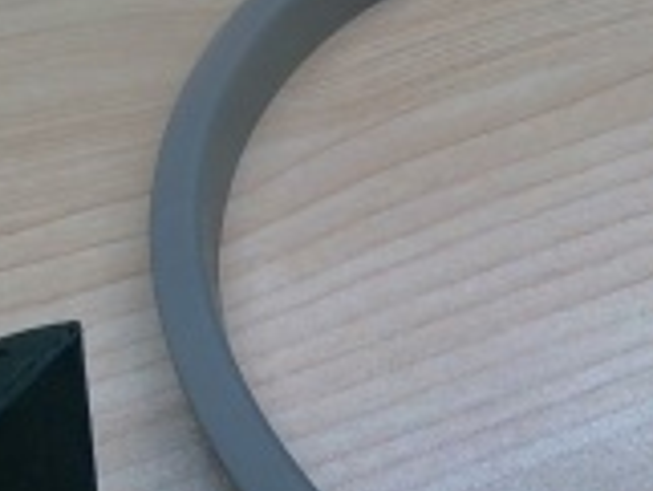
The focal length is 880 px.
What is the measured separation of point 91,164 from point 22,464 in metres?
0.10

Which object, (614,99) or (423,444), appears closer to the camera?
(423,444)

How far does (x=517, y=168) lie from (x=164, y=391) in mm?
76

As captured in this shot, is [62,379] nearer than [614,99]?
Yes

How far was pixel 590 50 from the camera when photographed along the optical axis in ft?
0.61

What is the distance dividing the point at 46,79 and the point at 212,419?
0.12 metres

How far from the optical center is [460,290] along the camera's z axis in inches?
5.73

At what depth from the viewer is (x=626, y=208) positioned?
0.512ft

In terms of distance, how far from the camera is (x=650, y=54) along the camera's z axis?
18.5cm

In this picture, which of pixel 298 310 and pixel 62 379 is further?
pixel 298 310

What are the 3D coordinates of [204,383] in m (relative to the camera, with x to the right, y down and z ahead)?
(-0.014, 0.016, 0.101)

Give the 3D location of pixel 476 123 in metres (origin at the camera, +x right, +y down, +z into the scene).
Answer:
(0.029, -0.023, 0.173)

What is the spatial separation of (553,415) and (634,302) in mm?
27

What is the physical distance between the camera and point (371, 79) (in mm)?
184

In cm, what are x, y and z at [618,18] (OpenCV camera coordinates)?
(6.3, -4.9, 19.4)

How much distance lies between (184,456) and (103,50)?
10.3cm

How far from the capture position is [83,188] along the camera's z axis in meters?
0.17

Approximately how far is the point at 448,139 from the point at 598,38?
0.150 feet

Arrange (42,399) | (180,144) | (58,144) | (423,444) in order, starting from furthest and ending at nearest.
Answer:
1. (58,144)
2. (180,144)
3. (423,444)
4. (42,399)

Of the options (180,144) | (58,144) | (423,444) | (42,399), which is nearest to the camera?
(42,399)

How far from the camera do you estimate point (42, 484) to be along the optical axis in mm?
80

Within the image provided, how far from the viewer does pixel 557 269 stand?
0.15 meters

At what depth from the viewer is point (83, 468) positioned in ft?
0.29
